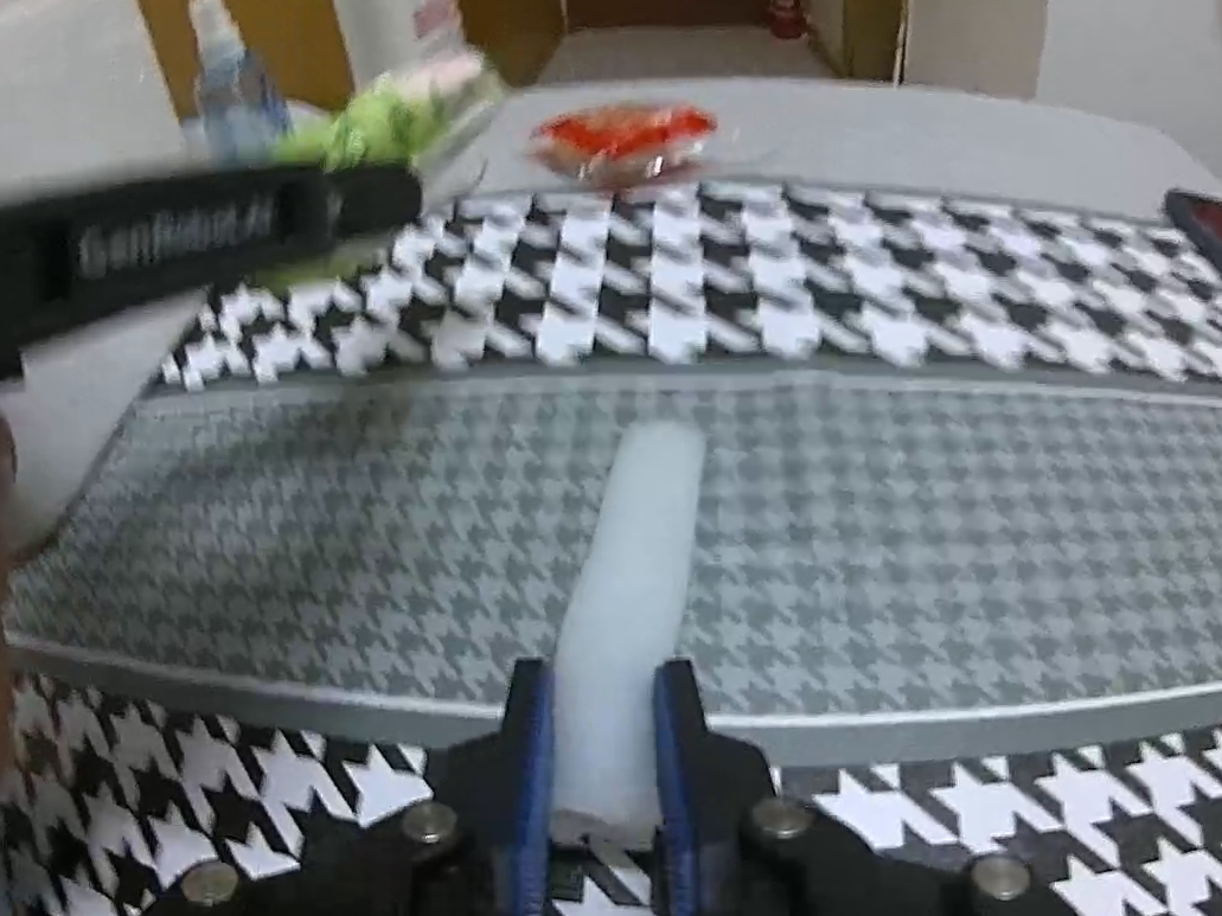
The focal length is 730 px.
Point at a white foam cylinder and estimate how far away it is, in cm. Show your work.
Position in the image: (629, 594)
Edge pixels: (563, 625), (677, 639)
Apparent span = √((677 − 563)² + (639 − 625)²) = 115 px
Physical span ≈ 2.3 cm
Depth = focal length × physical span ÷ apparent span = 730 × 2.3 ÷ 115 = 14.6 cm
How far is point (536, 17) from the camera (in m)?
2.644
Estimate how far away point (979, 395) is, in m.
0.198
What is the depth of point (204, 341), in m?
0.264
